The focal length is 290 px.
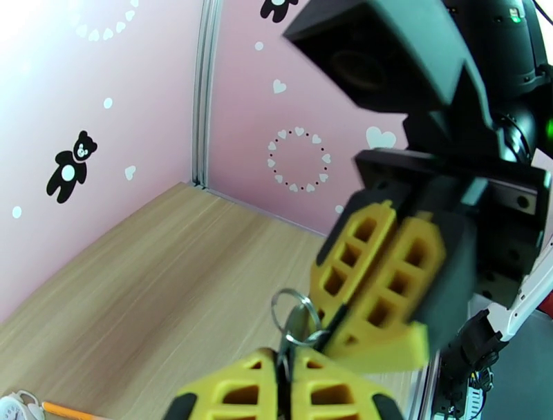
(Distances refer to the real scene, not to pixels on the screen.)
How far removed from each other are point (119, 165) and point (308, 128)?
44.7cm

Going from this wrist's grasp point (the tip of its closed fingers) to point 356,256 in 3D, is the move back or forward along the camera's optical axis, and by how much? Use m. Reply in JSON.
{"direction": "forward", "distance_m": 0.022}

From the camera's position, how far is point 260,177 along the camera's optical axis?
779 mm

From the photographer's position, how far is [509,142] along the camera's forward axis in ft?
0.36

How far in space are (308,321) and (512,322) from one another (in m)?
0.40

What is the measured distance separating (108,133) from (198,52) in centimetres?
32.4

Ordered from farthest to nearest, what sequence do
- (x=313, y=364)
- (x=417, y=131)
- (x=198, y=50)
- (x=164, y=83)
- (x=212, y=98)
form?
(x=212, y=98)
(x=198, y=50)
(x=164, y=83)
(x=417, y=131)
(x=313, y=364)

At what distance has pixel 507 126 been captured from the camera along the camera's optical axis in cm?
11.2

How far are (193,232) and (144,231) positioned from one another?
11.6 cm

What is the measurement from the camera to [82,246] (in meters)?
0.52

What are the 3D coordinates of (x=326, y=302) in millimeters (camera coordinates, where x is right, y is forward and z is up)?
(16, 106, -32)

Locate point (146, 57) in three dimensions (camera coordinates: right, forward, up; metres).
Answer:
(-0.302, 0.506, 0.350)

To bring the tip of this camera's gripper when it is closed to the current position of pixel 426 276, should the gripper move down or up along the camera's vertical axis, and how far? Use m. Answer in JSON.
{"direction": "up", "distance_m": 0.029}

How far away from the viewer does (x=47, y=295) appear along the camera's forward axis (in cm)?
39.8

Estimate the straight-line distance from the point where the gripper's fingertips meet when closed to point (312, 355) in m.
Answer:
0.01

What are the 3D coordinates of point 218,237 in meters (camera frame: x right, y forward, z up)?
(-0.142, 0.628, -0.045)

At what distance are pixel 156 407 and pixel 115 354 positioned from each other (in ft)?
0.37

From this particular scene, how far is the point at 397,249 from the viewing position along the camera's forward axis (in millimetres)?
96

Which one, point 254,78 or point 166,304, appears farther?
point 254,78

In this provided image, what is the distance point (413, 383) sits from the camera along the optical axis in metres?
0.39

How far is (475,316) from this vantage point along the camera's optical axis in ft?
1.17

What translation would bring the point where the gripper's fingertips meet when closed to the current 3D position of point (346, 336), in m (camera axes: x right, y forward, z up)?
(0.020, 0.003, 0.007)

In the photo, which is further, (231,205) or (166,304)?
(231,205)

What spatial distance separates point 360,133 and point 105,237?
62.4cm

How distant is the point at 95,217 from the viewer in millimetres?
536

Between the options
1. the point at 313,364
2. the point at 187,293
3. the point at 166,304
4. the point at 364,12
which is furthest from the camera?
the point at 187,293
